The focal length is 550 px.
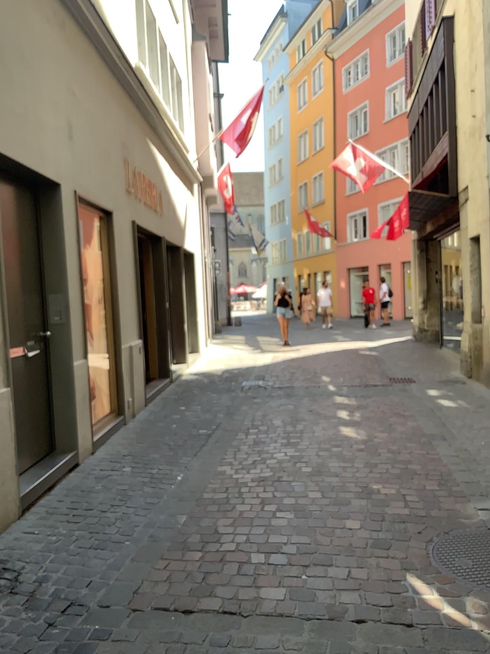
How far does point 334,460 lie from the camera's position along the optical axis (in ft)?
14.8

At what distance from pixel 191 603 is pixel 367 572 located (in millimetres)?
870

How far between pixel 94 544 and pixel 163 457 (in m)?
1.64

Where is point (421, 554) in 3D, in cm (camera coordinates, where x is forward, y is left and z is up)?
(289, -92, -120)

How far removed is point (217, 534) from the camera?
3201mm

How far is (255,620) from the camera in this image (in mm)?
2348

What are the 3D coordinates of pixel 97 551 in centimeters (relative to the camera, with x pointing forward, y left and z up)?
(306, 82, -125)

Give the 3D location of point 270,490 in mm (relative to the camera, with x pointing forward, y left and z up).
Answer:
(3859, -171, -1154)

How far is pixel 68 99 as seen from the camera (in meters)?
4.76

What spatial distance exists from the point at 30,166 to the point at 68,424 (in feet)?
6.79

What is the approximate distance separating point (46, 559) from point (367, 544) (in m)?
1.74

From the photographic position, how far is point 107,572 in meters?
2.83

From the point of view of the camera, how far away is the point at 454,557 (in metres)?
2.87

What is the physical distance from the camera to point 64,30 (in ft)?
15.5

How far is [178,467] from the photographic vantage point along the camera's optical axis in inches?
177

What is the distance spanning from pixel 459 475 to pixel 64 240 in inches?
140

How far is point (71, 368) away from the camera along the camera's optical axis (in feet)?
15.1
